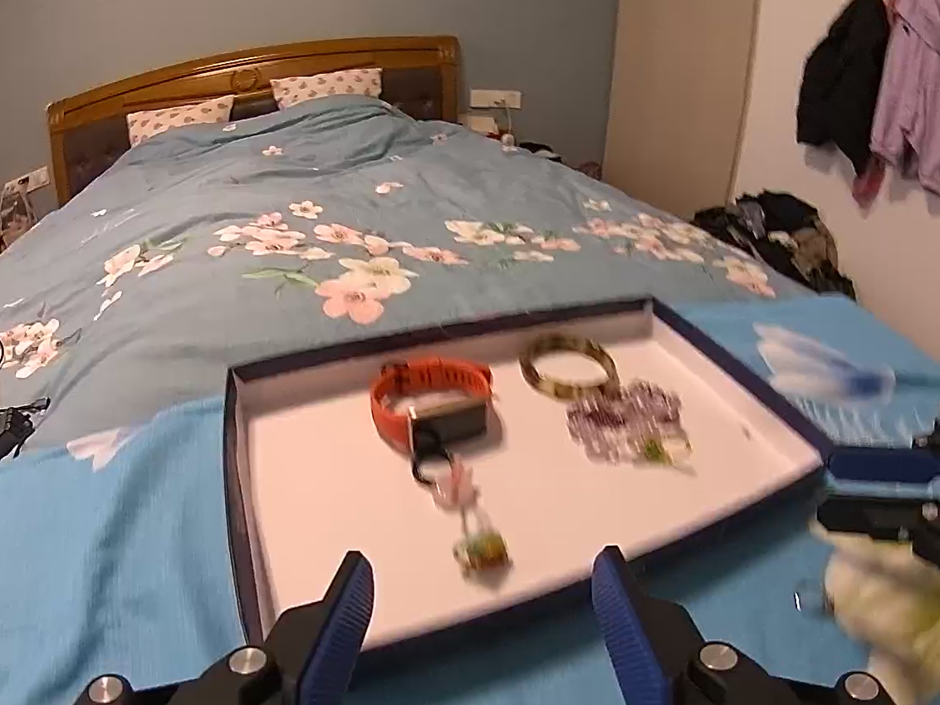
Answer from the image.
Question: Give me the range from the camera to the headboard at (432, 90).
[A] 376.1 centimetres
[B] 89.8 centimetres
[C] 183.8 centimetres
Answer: C

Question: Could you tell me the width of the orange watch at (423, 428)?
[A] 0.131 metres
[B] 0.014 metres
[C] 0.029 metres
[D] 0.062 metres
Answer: D

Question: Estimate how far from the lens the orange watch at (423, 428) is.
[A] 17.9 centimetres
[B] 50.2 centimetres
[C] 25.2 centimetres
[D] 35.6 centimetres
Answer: C

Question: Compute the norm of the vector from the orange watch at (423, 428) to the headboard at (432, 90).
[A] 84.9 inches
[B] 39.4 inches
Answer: A

